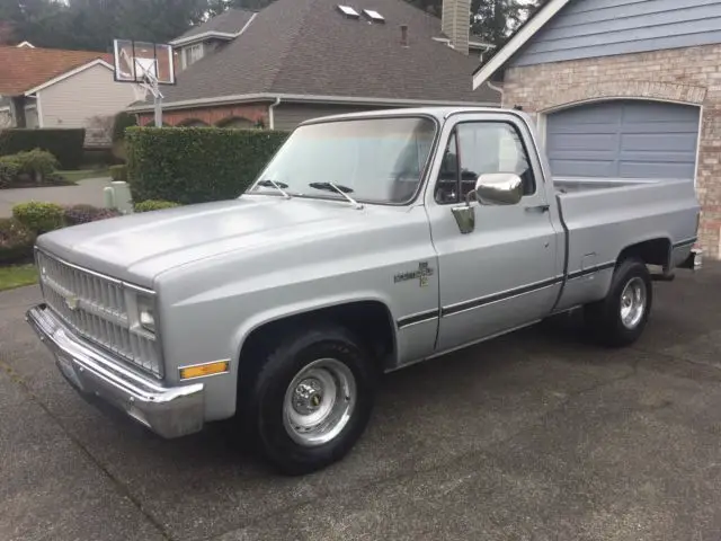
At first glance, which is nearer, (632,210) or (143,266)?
(143,266)

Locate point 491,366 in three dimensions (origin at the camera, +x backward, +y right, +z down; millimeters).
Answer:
(-5172, 1035, 760)

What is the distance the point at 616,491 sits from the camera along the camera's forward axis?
10.9 ft

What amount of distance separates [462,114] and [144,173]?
417 inches

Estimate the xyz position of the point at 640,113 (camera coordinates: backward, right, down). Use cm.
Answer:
(-974, 416, -234)

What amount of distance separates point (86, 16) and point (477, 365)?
208 feet

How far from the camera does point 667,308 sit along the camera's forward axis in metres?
6.91

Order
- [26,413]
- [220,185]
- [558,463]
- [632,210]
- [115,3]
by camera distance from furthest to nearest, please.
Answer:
[115,3] > [220,185] > [632,210] > [26,413] > [558,463]

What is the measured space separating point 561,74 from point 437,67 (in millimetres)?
11368

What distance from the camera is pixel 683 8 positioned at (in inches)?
355

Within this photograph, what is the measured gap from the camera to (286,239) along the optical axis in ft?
10.9

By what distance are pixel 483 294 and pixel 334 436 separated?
132 cm

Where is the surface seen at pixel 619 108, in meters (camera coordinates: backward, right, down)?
(-9.99, 3.94, -2.46)

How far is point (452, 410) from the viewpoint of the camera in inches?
171

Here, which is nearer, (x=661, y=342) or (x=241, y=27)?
(x=661, y=342)

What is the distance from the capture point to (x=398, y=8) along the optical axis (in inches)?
985

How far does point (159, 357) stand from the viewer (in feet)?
9.59

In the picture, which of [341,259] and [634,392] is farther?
[634,392]

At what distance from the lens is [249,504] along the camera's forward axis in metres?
3.23

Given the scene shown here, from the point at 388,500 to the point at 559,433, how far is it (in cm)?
130

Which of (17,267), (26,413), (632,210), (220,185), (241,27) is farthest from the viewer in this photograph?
(241,27)

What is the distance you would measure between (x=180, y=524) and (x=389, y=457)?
120 centimetres

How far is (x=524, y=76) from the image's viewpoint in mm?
11234
